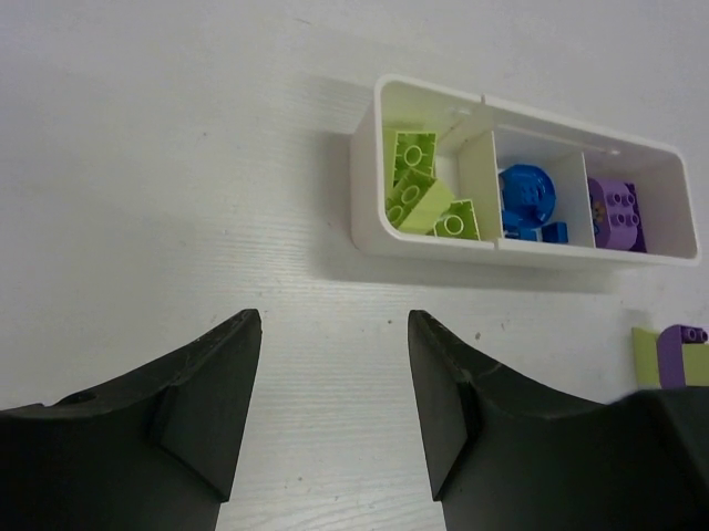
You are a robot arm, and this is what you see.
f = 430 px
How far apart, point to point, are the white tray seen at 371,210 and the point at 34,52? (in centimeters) Approximately 19.9 cm.
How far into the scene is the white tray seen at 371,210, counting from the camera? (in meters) It's roughly 0.235 m from the lens.
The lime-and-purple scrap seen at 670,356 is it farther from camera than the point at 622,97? no
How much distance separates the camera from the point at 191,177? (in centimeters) I'd estimate 24.9 cm.
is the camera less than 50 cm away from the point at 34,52 yes
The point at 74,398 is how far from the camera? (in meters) Roughly 0.075 m from the viewpoint.
